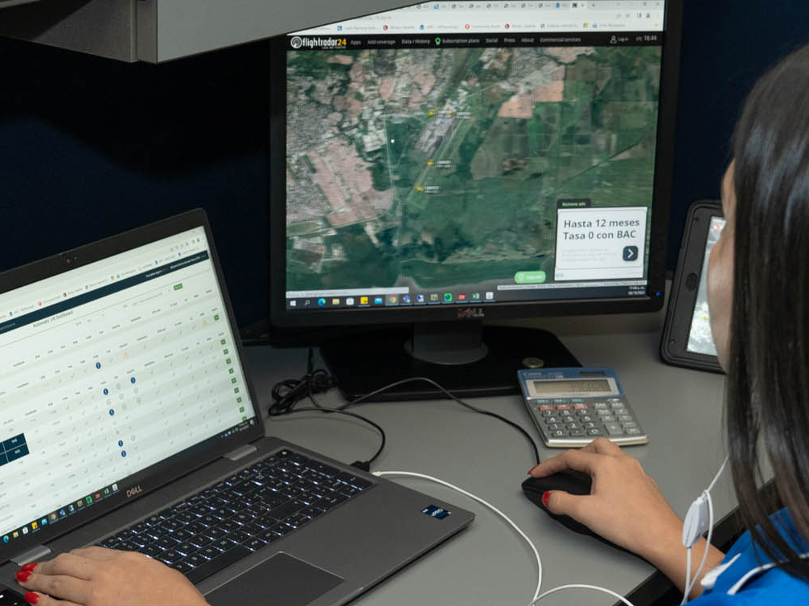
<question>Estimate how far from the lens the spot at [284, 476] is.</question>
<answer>About 143.5 centimetres.</answer>
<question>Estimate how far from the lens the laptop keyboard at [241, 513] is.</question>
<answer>About 138.2 centimetres.</answer>
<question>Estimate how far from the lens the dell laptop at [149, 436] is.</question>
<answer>About 139.7 centimetres.</answer>
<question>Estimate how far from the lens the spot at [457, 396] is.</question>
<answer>About 161.4 centimetres.</answer>
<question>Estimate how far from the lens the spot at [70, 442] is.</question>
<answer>About 134.2 centimetres.</answer>
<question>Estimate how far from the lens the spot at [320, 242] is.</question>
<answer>About 158.7 centimetres.</answer>
